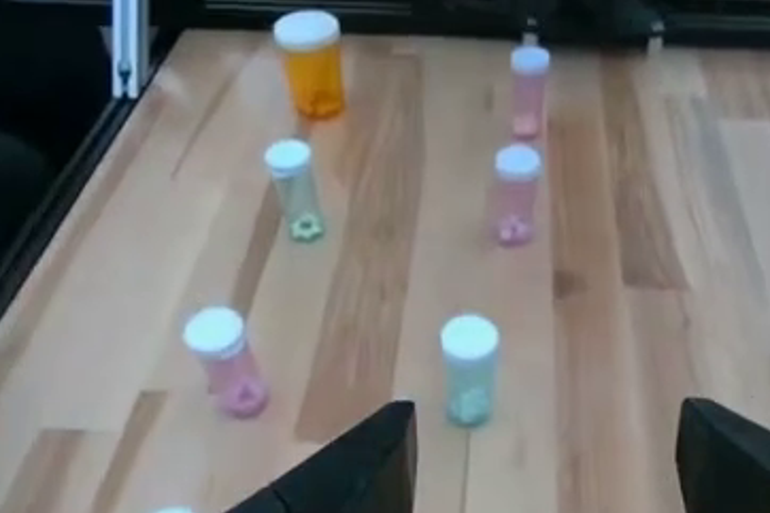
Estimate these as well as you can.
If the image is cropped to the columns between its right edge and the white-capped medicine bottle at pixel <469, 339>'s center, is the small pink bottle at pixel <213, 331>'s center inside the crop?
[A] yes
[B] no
[B]
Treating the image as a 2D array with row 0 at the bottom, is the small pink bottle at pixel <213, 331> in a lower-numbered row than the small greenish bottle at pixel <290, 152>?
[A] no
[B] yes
[B]
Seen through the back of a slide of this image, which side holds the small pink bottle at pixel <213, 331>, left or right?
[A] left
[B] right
[B]
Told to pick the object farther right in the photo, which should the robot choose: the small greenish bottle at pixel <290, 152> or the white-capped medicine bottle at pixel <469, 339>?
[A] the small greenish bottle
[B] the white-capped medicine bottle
[B]
